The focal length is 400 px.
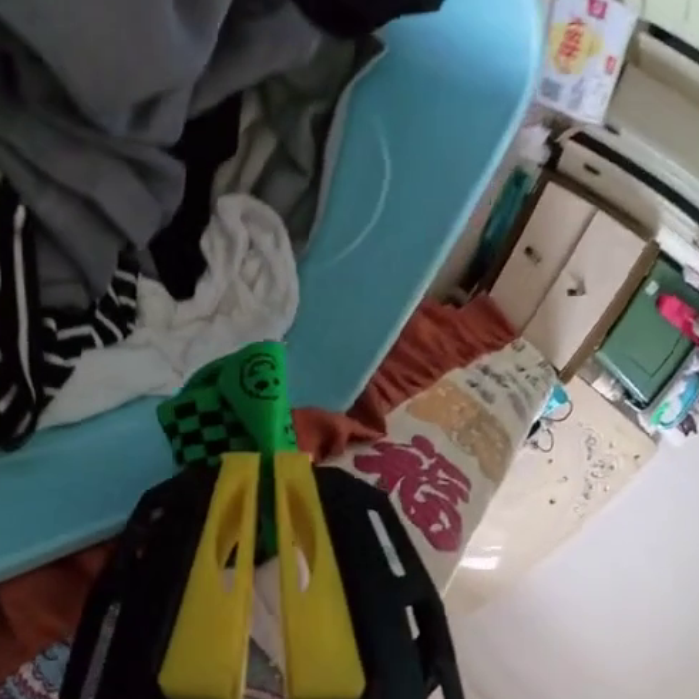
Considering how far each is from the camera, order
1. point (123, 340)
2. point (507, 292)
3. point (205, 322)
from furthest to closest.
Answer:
point (507, 292) → point (205, 322) → point (123, 340)

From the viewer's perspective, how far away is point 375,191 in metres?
0.31

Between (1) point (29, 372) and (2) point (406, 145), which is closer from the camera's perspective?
(1) point (29, 372)

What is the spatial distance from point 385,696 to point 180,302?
0.30 metres

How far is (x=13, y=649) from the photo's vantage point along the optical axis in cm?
9.6

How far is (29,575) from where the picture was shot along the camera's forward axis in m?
0.13

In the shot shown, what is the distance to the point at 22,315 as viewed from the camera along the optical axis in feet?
0.47

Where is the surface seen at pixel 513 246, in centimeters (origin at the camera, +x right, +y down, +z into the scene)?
(46.6, -30.2, 111.0)

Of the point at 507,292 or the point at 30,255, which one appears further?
the point at 507,292

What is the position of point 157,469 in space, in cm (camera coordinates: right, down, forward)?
(-11.6, 6.9, 21.4)

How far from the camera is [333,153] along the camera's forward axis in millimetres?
298

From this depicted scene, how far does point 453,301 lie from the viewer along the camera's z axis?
113.9 cm

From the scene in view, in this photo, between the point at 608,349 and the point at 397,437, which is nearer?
the point at 397,437

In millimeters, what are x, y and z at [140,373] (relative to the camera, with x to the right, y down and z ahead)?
(-138, 12, 242)

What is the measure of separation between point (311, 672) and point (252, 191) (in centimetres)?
33.2

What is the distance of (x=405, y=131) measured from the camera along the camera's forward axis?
11.57 inches

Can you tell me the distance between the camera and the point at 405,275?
0.31 meters

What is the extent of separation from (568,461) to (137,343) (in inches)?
67.42

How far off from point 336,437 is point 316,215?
17.7cm

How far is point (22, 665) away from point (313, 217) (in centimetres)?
34.7

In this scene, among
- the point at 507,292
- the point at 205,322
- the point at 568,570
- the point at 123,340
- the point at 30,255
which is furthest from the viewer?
the point at 568,570

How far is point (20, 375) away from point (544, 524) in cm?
194.0

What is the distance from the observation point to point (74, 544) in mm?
147
